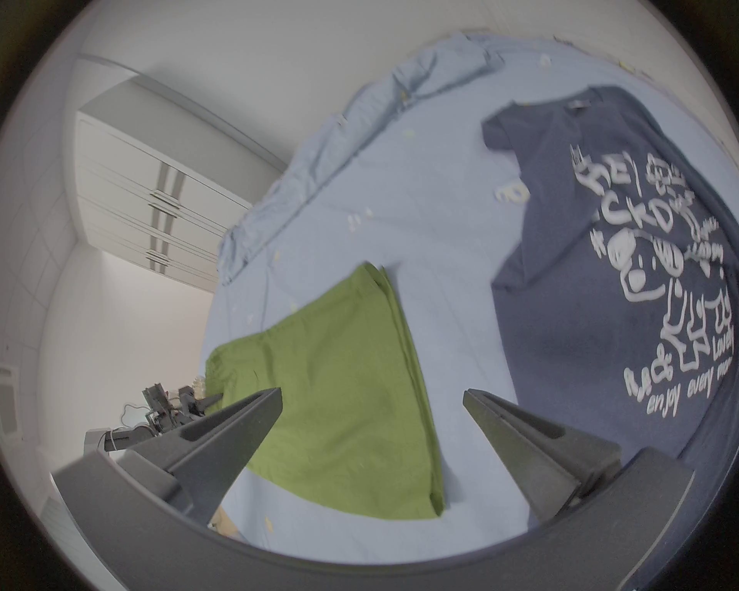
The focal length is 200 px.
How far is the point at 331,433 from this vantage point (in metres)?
0.19

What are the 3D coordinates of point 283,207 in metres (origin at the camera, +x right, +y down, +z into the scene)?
(-0.268, -0.273, 0.566)

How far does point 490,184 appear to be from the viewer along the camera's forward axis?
18.8cm

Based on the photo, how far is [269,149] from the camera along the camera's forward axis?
1.19m

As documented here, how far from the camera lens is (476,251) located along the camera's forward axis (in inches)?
7.03

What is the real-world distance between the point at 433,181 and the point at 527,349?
0.762 feet

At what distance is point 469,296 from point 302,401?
24.2cm

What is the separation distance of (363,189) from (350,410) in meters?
0.36

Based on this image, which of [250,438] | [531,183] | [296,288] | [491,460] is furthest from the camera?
[296,288]

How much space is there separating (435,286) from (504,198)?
0.398 ft

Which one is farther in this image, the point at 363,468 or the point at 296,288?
the point at 296,288

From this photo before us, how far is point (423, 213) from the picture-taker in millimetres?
236

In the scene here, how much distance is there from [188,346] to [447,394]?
320.0cm

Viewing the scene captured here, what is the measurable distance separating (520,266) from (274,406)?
197 millimetres

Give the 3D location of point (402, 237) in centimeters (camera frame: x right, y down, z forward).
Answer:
(4.2, -7.1, 24.4)

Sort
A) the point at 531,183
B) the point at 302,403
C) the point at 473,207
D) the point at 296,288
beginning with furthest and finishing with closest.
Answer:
the point at 296,288
the point at 302,403
the point at 473,207
the point at 531,183

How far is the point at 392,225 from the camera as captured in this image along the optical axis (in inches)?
10.42

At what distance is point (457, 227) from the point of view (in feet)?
0.66

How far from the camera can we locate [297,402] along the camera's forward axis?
247 millimetres

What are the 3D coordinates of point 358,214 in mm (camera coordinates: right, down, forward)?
(-19, -137, 326)

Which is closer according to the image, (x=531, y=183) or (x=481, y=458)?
(x=481, y=458)

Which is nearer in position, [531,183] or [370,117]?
[531,183]

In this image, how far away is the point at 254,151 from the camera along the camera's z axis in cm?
116.2
